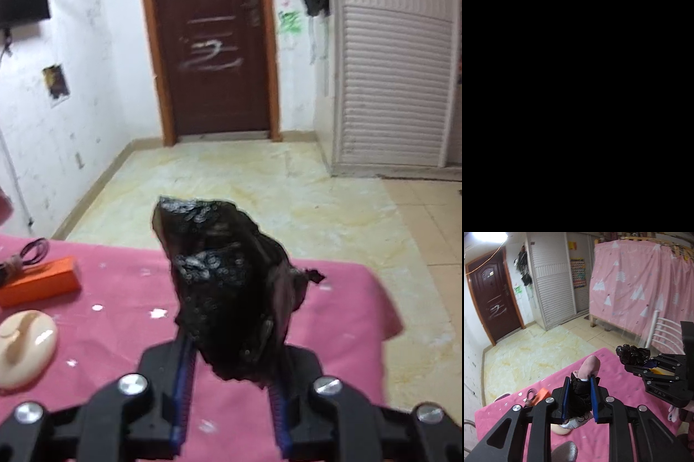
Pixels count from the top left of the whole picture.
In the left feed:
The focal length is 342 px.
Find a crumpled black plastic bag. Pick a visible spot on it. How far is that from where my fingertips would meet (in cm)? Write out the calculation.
Where the fingertips would meet: pixel (231, 336), depth ≈ 12.9 cm
Crumpled black plastic bag: pixel (222, 280), depth ≈ 9.5 cm
Ahead = object depth - fingertip depth = 9.5 - 12.9 = -3.4 cm
Right of the fingertips ≈ -0.3 cm
Down from the fingertips ≈ -2.6 cm
Straight-line distance = sqrt(ahead^2 + right^2 + down^2) = sqrt((-3.4)^2 + (-0.3)^2 + (-2.6)^2) = 4.3 cm
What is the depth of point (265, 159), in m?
2.233
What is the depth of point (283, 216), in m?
1.682
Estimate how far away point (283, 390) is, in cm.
8.3
